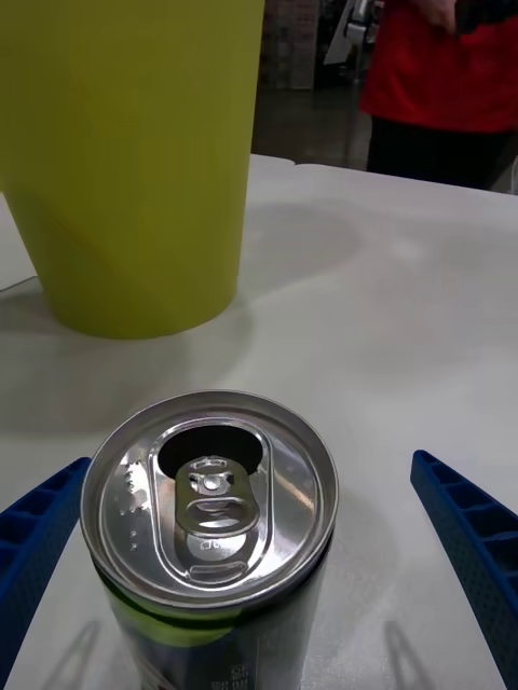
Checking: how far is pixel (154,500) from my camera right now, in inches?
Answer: 3.3 in
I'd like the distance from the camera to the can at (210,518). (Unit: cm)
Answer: 8.1 cm
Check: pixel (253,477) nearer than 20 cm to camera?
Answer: yes
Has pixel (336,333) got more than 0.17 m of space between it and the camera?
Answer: yes
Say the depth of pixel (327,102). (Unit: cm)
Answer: 447.3 cm
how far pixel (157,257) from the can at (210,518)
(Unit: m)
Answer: 0.214 m
